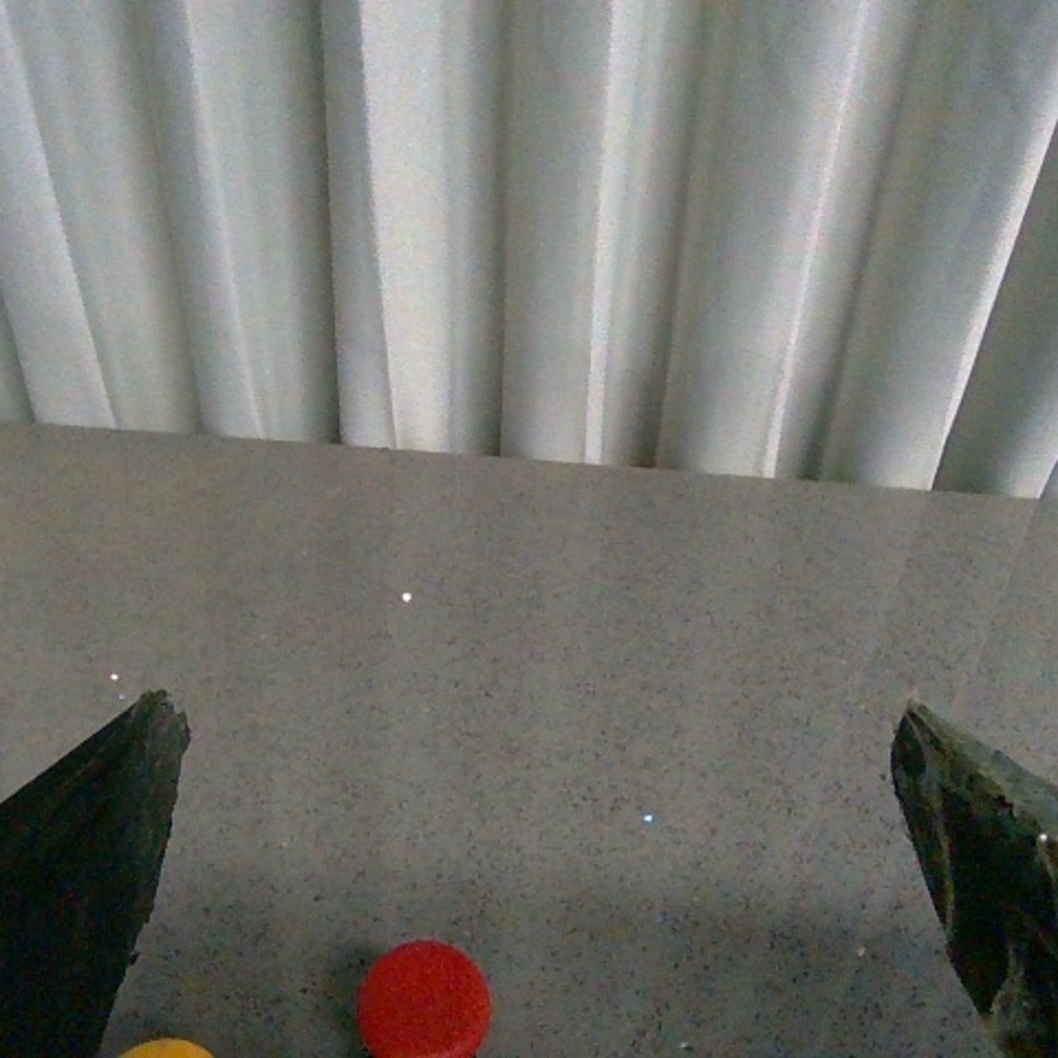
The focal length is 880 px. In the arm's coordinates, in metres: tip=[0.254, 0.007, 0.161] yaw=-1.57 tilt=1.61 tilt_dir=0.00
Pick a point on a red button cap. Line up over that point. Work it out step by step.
Red button cap: pixel (424, 999)
Spot straight below the gripper: below the picture
Error right in the picture ≈ -0.011 m
Error up in the picture ≈ 0.080 m
Picture right, in the arm's axes = (cos(yaw), sin(yaw)) = (cos(-1.57), sin(-1.57)) = (0.001, -1.000)
Picture up, in the arm's axes = (-sin(yaw), cos(yaw)) = (1.000, 0.001)
Move = error right × picture right + error up × picture up = -0.011 × (0.001, -1.000) + 0.080 × (1.000, 0.001) = (0.080, 0.011) m
Target = tip + move = (0.254, 0.007) + (0.080, 0.011) = (0.334, 0.018) m
Distance to move = √(0.080² + 0.011²) = 0.081 m
Lined up before moving (within 0.02 m)? 0.081 ≥ 0.02, so no
